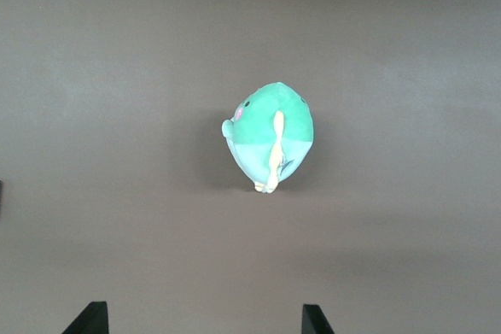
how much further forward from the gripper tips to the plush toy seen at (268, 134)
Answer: About 23.6 cm
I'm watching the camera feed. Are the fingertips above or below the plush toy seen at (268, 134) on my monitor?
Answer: Below
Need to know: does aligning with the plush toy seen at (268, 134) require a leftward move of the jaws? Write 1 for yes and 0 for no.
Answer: 0
